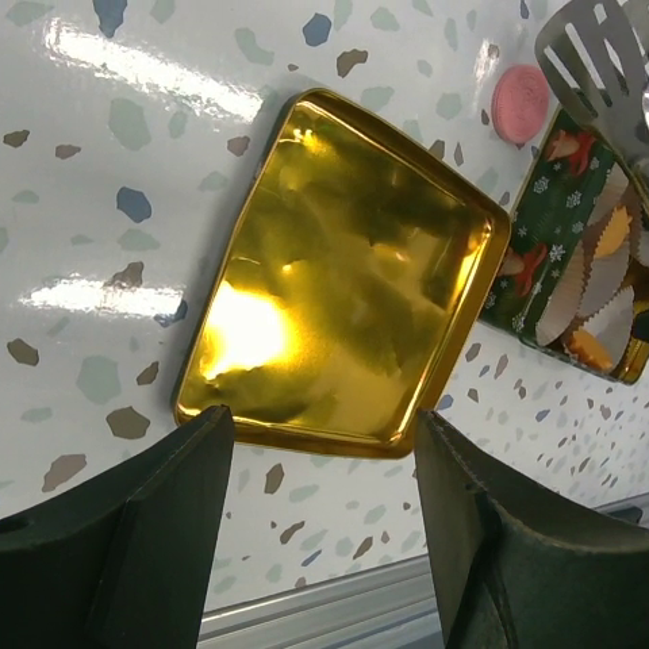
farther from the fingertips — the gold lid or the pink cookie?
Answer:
The pink cookie
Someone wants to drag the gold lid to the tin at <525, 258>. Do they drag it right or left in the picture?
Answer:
Right
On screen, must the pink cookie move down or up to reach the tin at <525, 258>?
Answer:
Down
